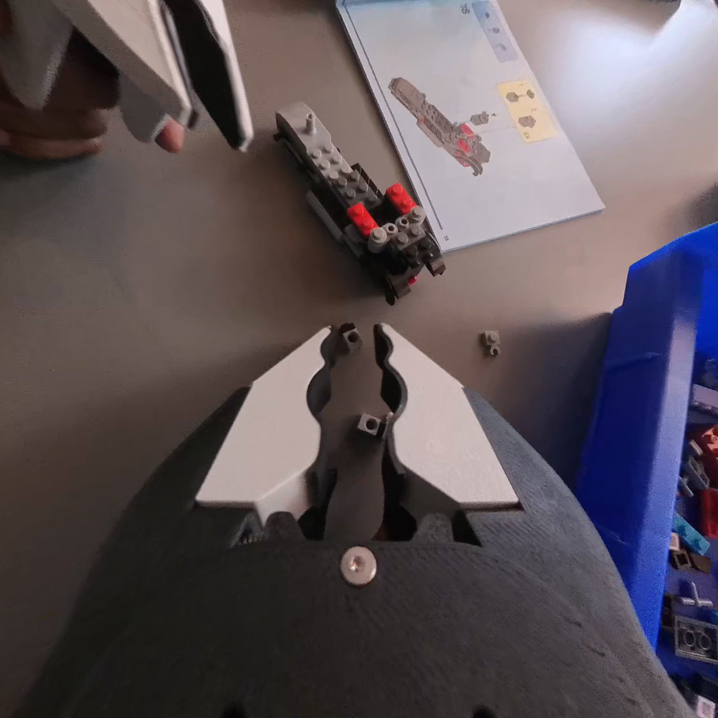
**What is the distance between the camera and pixel x=301, y=316?
(a) 3.1in (b) 26.4in (c) 6.3in (d) 12.9in**
(c)

**What's the distance to pixel x=430, y=700 from the camera position?
(a) 1.5in (b) 0.7in (c) 6.4in (d) 3.1in**
(a)

**Would you say pixel x=196, y=189 lies more than 10in from where the camera is?
(a) No (b) Yes**
(a)

**I'm trying to tell which is farther from the camera, pixel x=252, y=78 or pixel x=405, y=244.
(a) pixel x=252, y=78 (b) pixel x=405, y=244**
(a)

**How much distance separates the camera from pixel x=367, y=492?
(a) 5.8in (b) 9.1in (c) 14.4in (d) 22.8in**
(a)

**Now find how far pixel x=405, y=244 is from pixel x=301, y=316.
(a) 8.5in (b) 4.6in (c) 2.5in**
(c)

**How far is pixel x=386, y=211 from pixel x=196, y=189?
(a) 4.2in (b) 2.4in**
(a)

**Give the depth of pixel x=386, y=211 relative to the camera.
(a) 12.9in (b) 6.2in**
(b)

